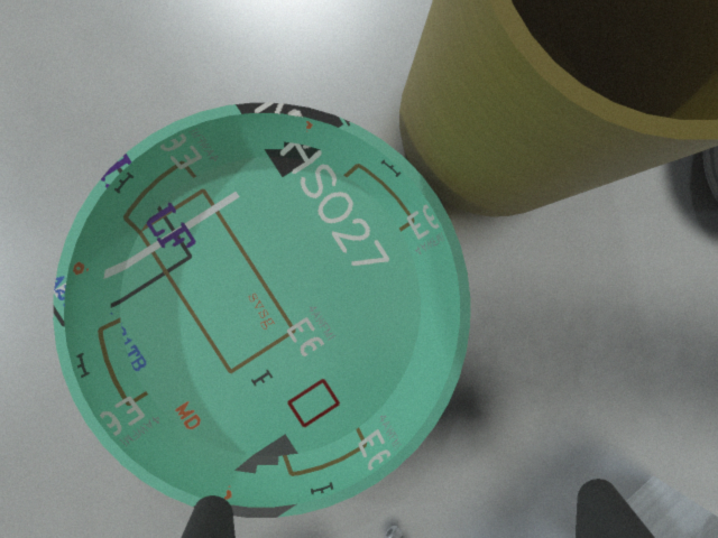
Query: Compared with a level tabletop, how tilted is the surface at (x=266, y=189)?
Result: 0 degrees.
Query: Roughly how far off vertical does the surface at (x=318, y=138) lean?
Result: 31 degrees.
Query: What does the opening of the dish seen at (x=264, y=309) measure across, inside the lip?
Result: 4.7 inches.
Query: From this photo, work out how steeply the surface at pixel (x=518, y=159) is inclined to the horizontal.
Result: 90 degrees.
